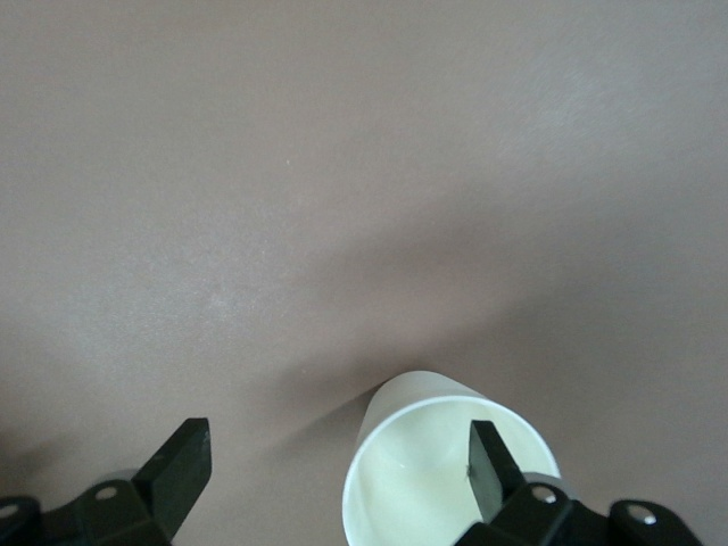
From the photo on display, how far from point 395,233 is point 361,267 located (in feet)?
0.083

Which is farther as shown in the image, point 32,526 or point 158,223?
point 158,223

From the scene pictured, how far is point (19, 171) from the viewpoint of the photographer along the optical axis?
224mm

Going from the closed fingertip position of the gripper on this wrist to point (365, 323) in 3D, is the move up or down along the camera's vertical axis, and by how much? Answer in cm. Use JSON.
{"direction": "up", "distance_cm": 3.8}

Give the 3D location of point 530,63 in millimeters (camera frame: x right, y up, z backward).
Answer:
(86, 114, -231)

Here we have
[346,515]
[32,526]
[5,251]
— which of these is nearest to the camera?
[32,526]

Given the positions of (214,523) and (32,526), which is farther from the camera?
(214,523)

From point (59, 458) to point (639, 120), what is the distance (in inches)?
13.98

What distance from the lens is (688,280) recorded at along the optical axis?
0.236 m

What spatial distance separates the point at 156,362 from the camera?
0.229 meters

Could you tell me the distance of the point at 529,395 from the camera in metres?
0.235

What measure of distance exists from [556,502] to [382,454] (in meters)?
0.141

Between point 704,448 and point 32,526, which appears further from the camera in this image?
point 704,448

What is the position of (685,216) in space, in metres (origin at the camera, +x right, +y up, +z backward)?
(0.171, 0.033, -0.236)

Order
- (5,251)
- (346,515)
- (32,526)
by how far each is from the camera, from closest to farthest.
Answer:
(32,526)
(346,515)
(5,251)

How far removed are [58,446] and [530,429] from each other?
233 millimetres

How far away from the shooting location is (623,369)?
0.236 metres

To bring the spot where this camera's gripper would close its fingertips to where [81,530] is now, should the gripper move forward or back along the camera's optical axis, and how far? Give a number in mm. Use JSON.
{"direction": "back", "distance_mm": 70}

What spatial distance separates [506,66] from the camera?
23.1cm

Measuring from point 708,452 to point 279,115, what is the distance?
29.3 centimetres

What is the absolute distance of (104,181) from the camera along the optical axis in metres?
0.226

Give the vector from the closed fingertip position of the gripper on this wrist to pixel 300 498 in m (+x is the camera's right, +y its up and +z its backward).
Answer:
(-0.025, -0.055, -0.068)

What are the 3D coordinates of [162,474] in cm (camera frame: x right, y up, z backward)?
(-5.5, -5.2, -11.6)

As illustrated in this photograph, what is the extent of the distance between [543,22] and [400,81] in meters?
0.082

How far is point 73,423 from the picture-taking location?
228mm

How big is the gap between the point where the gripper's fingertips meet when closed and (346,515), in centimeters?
2.5

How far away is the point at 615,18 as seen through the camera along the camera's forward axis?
232mm
